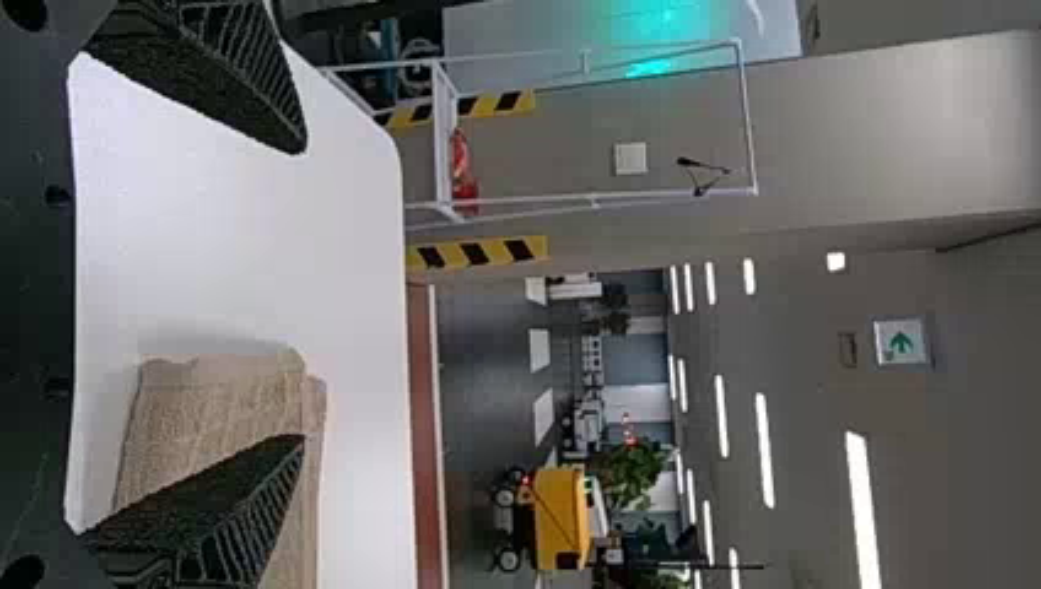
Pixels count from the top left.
How much is the width of the white sign? Give it in centimeters. No need to be exact. Answer: approximately 25 cm
Camera-to-white sign range? Give it in centimeters. No need to be exact. Answer: approximately 276 cm
